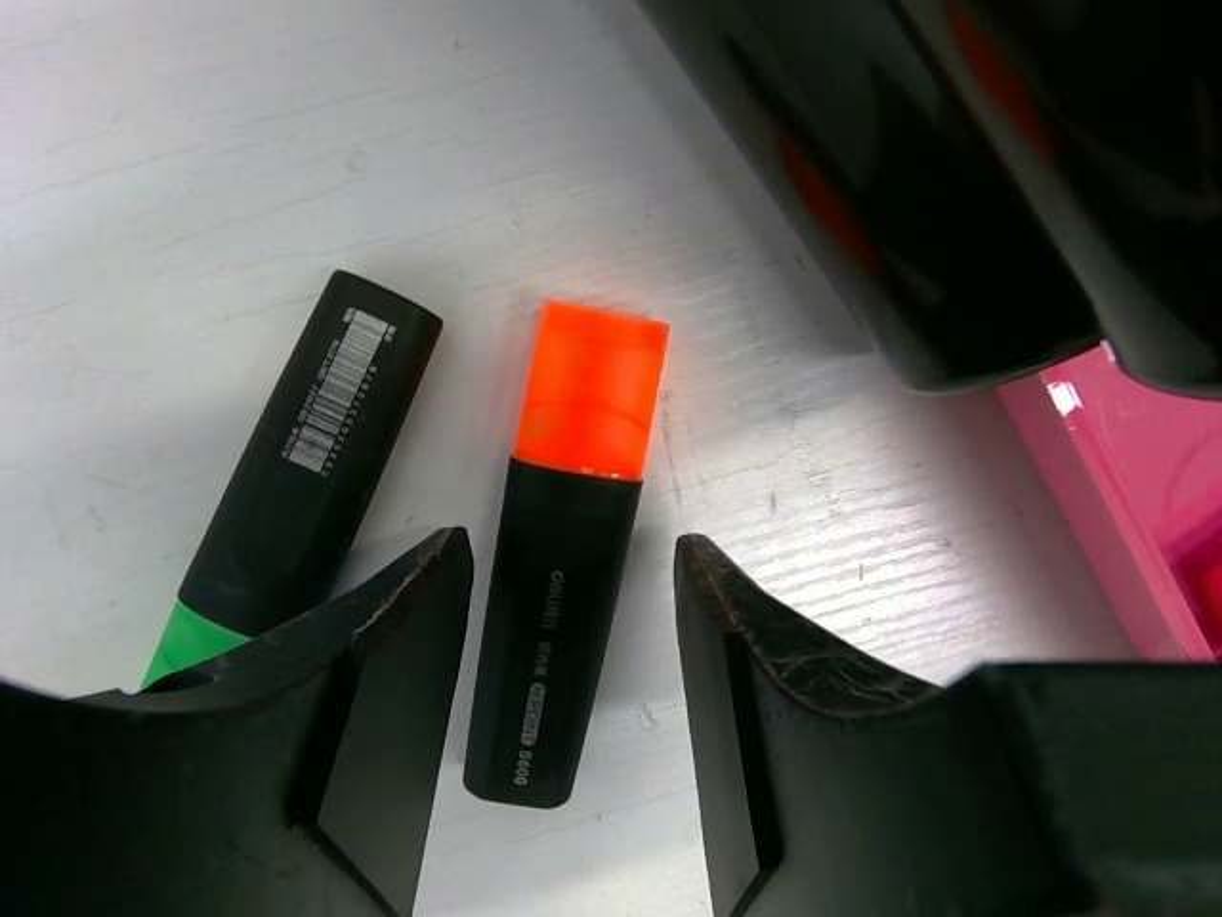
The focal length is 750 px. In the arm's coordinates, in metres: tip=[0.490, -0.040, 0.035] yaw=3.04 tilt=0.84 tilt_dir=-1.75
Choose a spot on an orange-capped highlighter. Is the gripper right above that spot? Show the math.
Orange-capped highlighter: at (596, 371)
Spot straight below the gripper: (569, 549)
Offset right in the image ≈ 0.006 m
Offset up in the image ≈ 0.035 m
Image right, in the arm's axes = (cos(yaw), sin(yaw)) = (cos(3.04), sin(3.04)) = (-0.995, 0.101)
Image up, in the arm's axes = (-sin(yaw), cos(yaw)) = (-0.101, -0.995)
Move = offset right * image right + offset up * image up = 0.006 * (-0.995, 0.101) + 0.035 * (-0.101, -0.995) = (-0.010, -0.034) m
New position = tip + move = (0.490, -0.040) + (-0.010, -0.034) = (0.480, -0.074) m
Distance to move = sqrt((-0.010)^2 + (-0.034)^2) = 0.035 m
Lined up (within 0.02 m)? 0.035 >= 0.02, so no
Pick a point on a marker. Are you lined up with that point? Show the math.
Marker: at (273, 549)
Spot straight below the gripper: (569, 549)
Offset right in the image ≈ -0.057 m
Offset up in the image ≈ 0.001 m
Image right, in the arm's axes = (cos(yaw), sin(yaw)) = (cos(3.04), sin(3.04)) = (-0.995, 0.101)
Image up, in the arm's axes = (-sin(yaw), cos(yaw)) = (-0.101, -0.995)
Move = offset right * image right + offset up * image up = -0.057 * (-0.995, 0.101) + 0.001 * (-0.101, -0.995) = (0.057, -0.007) m
New position = tip + move = (0.490, -0.040) + (0.057, -0.007) = (0.547, -0.047) m
Distance to move = sqrt(0.057^2 + (-0.007)^2) = 0.057 m
Lined up (within 0.02 m)? 0.057 >= 0.02, so no
